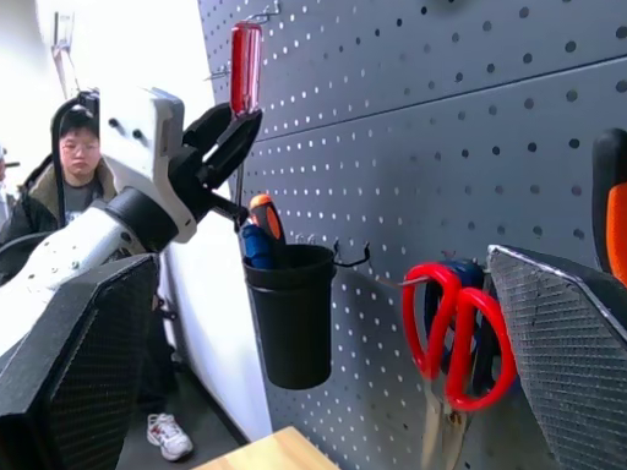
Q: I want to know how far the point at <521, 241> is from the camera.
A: 303 mm
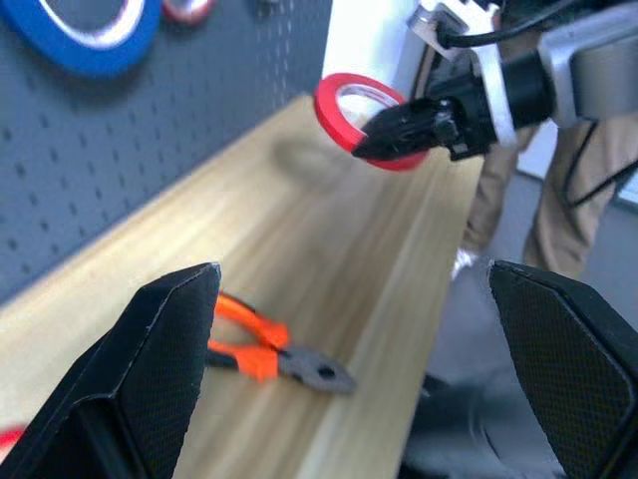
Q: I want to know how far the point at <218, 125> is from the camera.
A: 456 mm
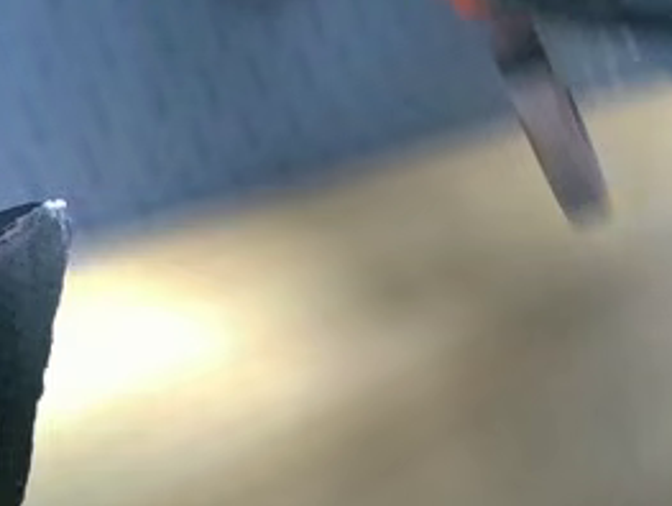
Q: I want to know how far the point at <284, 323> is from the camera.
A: 367 mm
